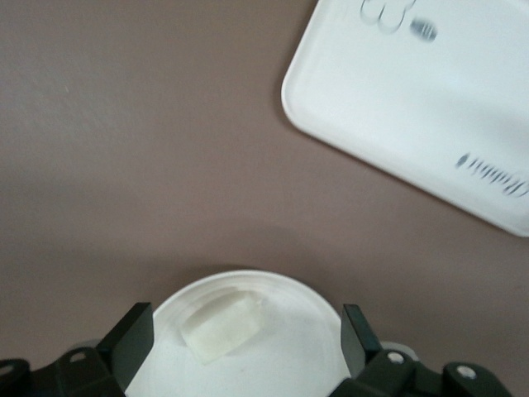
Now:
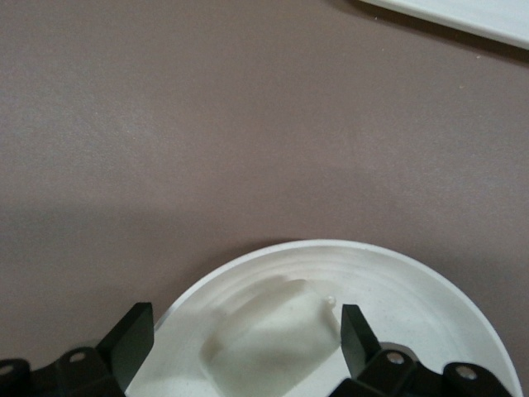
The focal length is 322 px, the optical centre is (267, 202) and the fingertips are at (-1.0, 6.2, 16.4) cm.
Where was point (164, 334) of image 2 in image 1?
[157, 318]
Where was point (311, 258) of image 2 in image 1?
[250, 278]
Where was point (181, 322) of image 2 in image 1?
[169, 310]
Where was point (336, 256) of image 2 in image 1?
[267, 280]
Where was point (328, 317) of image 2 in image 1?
[256, 312]
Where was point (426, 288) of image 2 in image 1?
[316, 302]
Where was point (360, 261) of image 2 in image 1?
[281, 284]
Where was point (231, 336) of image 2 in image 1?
[201, 319]
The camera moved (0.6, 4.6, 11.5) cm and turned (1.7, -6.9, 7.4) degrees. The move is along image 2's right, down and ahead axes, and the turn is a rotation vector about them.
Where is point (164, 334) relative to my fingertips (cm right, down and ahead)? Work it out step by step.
Same point in image 1: (157, 318)
Lens distortion: small
Corrected for the turn = (157, 318) rotated by (-1.7, 6.9, -7.4) degrees = (214, 336)
Shift in x = 214 - 164 = 50 px
Pixels from centre = 214 - 267 = -53 px
Depth = (focal length · move right - pixels from centre · move ahead) / shift = (322 · 0.6 - (-53) · 11.5) / 50 = (193.2 - (-609.5)) / 50 = 802.7 / 50 = 16.1 cm
Right of the camera = (x - centre x) · depth / focal length = (164 - 267) · 16.1 / 322 = -5.2 cm
Down from the camera = (y - centre y) · depth / focal length = (334 - 202) · 16.1 / 322 = 6.6 cm
Offset = (right, down, depth) - fingertips = (-5.2, 6.6, 16.1) - (-1.0, 6.2, 16.4) = (-4.2, 0.4, -0.3) cm
If I closed now, would that point be between the fingertips? maybe
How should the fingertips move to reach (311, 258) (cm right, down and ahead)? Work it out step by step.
Same point in image 1: (250, 278)
Lens distortion: small
Corrected for the turn = (250, 278) rotated by (-1.7, 6.9, -7.4) degrees = (299, 287)
Shift in y = 287 - 258 = 29 px
Pixels from centre = 287 - 202 = 85 px
Depth = (focal length · move down - pixels from centre · move ahead) / shift = (322 · 4.6 - 85 · 11.5) / 29 = (1481.2 - 977.5) / 29 = 503.7 / 29 = 17.4 cm
Right of the camera = (x - centre x) · depth / focal length = (311 - 267) · 17.4 / 322 = 2.4 cm
Down from the camera = (y - centre y) · depth / focal length = (258 - 202) · 17.4 / 322 = 3.0 cm
Offset = (right, down, depth) - fingertips = (2.4, 3.0, 17.4) - (-1.0, 6.2, 16.4) = (3.4, -3.2, 1.0) cm
If I closed now, would that point be between the fingertips? no
